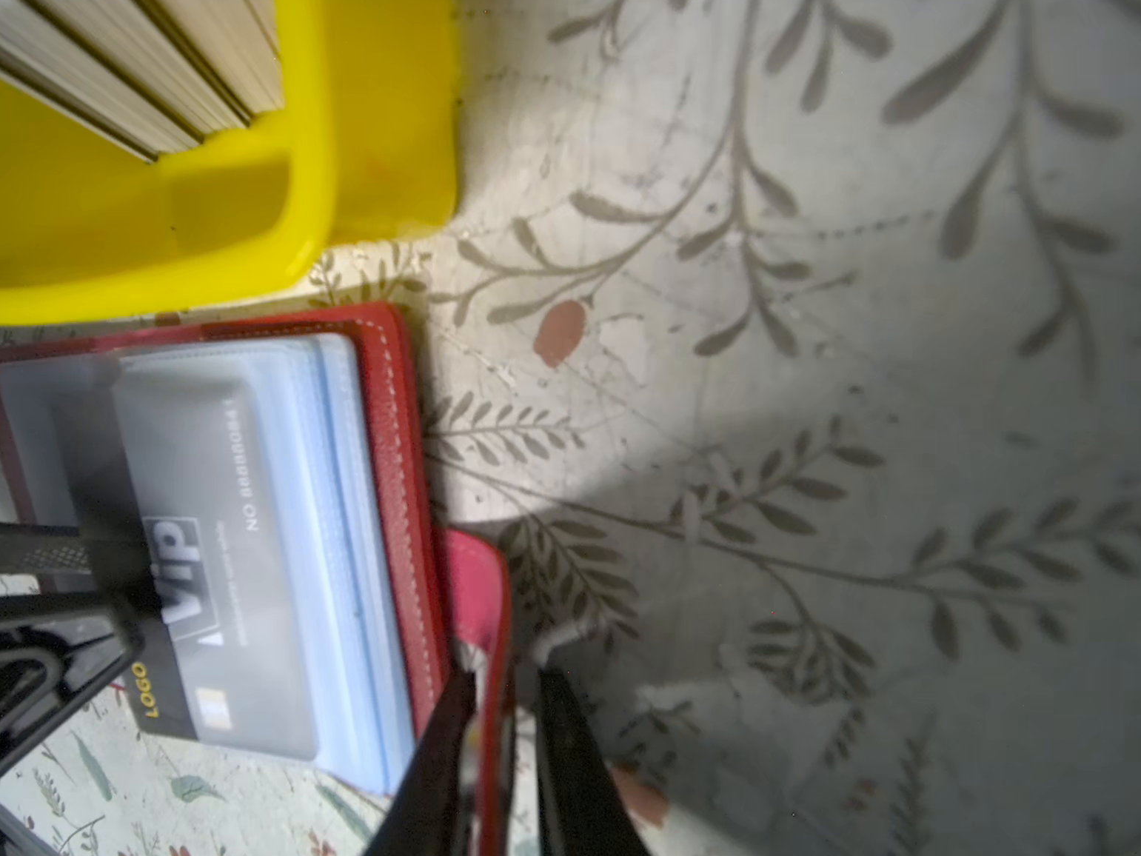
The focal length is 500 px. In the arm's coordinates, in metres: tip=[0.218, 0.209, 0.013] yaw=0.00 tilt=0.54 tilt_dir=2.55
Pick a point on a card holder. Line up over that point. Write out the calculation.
Card holder: at (406, 440)
Spot straight below the gripper: (511, 685)
Gap right in the picture ≈ -0.018 m
Gap up in the picture ≈ 0.046 m
Picture right, in the arm's axes = (cos(yaw), sin(yaw)) = (cos(0.00), sin(0.00)) = (1.000, 0.000)
Picture up, in the arm's axes = (-sin(yaw), cos(yaw)) = (0.000, 1.000)
Move = gap right × picture right + gap up × picture up = -0.018 × (1.000, 0.000) + 0.046 × (0.000, 1.000) = (-0.018, 0.046) m
Target = tip + move = (0.218, 0.209) + (-0.018, 0.046) = (0.200, 0.255) m
Length of the move = √((-0.018)² + 0.046²) = 0.049 m
Lined up to begin with (within 0.02 m)? 0.049 ≥ 0.02, so no
